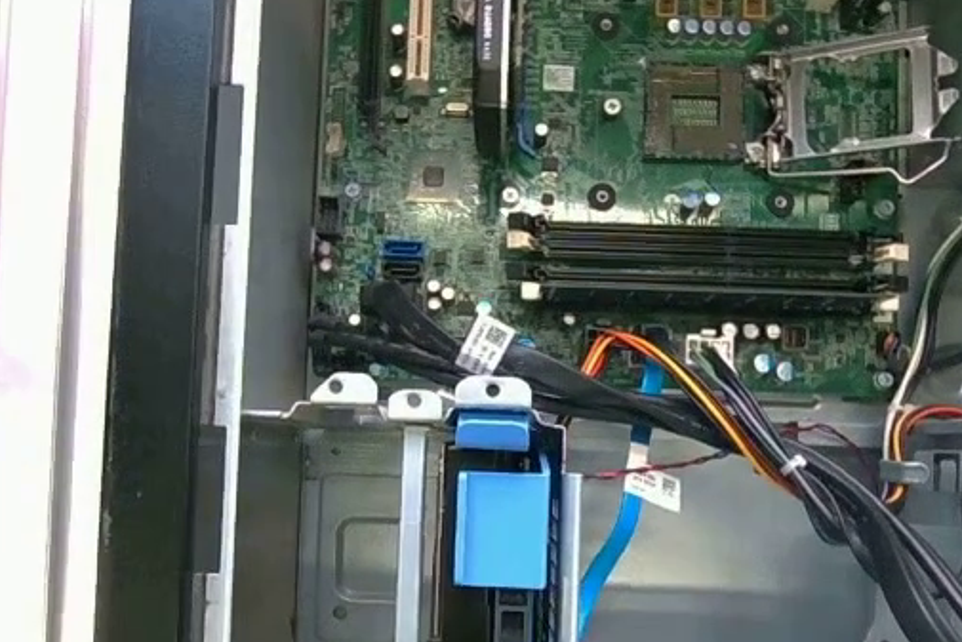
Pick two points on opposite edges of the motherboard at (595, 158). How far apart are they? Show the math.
Physical size: about 22.1 cm
Opposite edges: (323, 147), (858, 170)
Apparent size = sqrt((858 - 323)^2 + (170 - 147)^2) = 535 px
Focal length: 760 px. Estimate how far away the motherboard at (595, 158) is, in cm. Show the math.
Distance from the camera = focal length * physical size / apparent size = 760 * 22.1 / 535 = 31.4 cm
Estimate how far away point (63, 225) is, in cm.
34.1
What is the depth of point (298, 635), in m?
0.32
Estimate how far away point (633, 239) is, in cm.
30.8
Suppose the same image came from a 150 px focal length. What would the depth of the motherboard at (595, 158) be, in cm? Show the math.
Distance from the camera = focal length * physical size / apparent size = 150 * 22.1 / 535 = 6.2 cm
